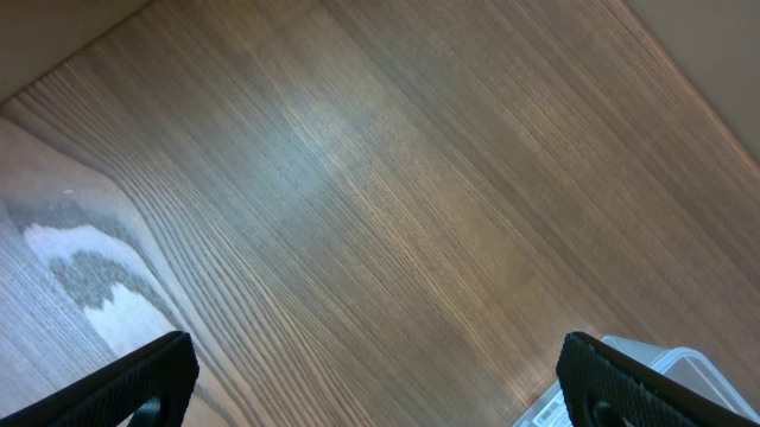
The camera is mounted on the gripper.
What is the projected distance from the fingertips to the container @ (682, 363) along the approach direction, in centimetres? approx. 16.0cm
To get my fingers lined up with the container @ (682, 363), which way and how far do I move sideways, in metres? right: 0.250m
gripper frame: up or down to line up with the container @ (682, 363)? down
